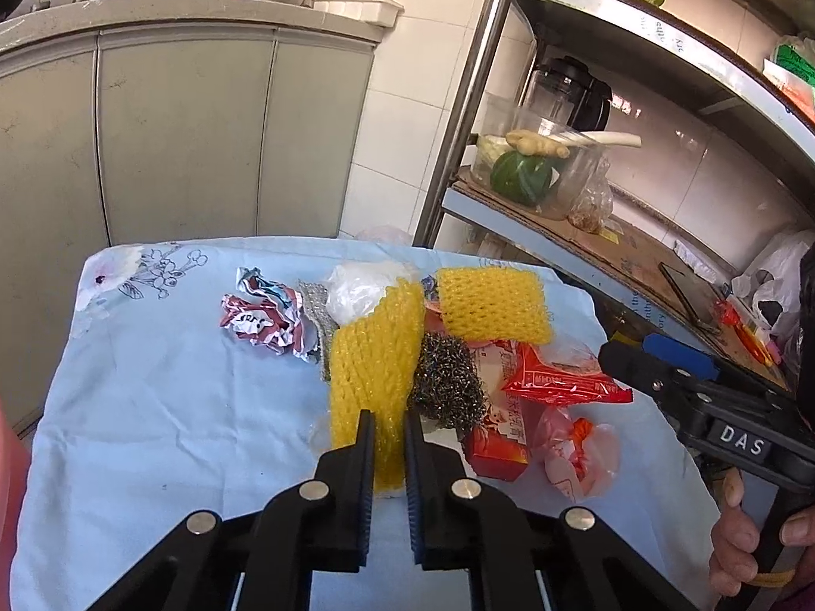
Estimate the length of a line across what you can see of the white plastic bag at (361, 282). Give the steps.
Actual size ≈ 4.9 cm
Edge pixels: (326, 307), (394, 261)
Size in pixels = √((394 − 326)² + (307 − 261)²) = 82 px
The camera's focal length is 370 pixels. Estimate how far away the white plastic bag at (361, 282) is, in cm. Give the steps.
Depth = focal length × actual size ÷ size in pixels = 370 × 4.9 ÷ 82 = 22.1 cm
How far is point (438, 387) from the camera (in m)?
0.20
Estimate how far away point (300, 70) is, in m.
0.69
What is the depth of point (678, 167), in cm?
59.2
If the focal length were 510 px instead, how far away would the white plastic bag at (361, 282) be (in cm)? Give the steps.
Depth = focal length × actual size ÷ size in pixels = 510 × 4.9 ÷ 82 = 30.5 cm
